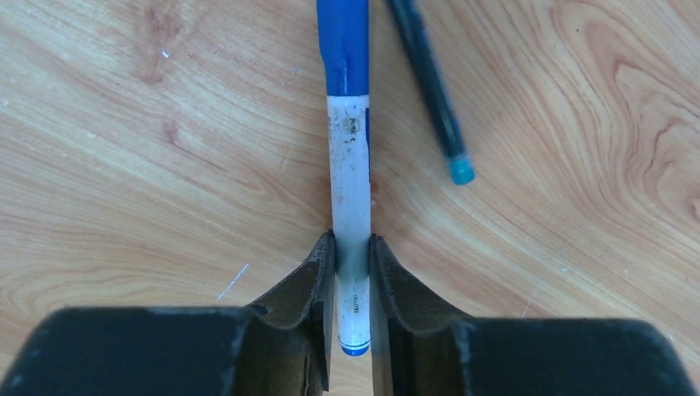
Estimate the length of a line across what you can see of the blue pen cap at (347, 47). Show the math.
True size: about 1.6 cm
Edge pixels: (319, 47), (368, 47)
Size in the image = 368 - 319 = 49 px
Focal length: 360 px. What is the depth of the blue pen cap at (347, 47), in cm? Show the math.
Depth = focal length * true size / size in the image = 360 * 1.6 / 49 = 11.8 cm
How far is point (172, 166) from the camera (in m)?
0.133
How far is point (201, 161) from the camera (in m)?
0.134
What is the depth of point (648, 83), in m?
0.146
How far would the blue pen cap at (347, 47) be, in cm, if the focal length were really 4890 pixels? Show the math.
Depth = focal length * true size / size in the image = 4890 * 1.6 / 49 = 159.7 cm
